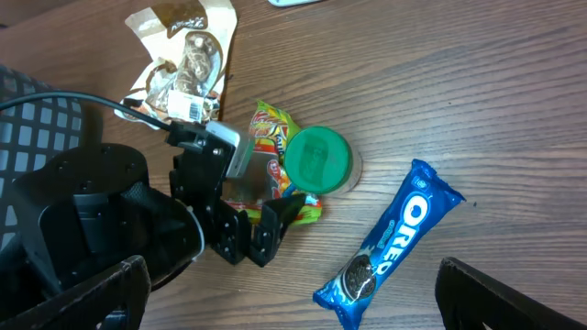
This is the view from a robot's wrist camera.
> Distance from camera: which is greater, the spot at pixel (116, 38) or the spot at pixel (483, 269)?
The spot at pixel (116, 38)
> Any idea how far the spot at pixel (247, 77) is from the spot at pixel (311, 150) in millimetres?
211 mm
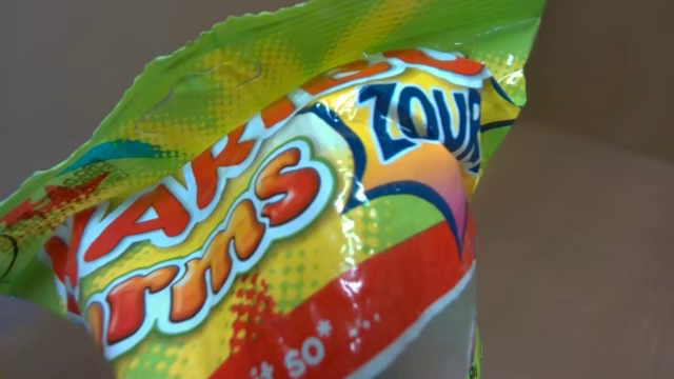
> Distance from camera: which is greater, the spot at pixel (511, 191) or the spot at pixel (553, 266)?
The spot at pixel (511, 191)
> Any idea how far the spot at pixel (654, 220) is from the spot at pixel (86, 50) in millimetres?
752 mm
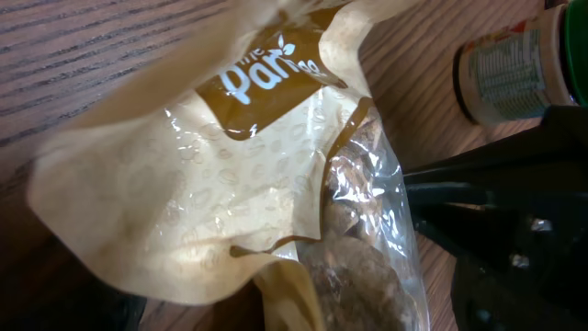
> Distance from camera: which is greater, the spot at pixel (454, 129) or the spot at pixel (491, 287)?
The spot at pixel (454, 129)
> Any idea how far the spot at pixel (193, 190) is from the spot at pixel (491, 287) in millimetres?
144 mm
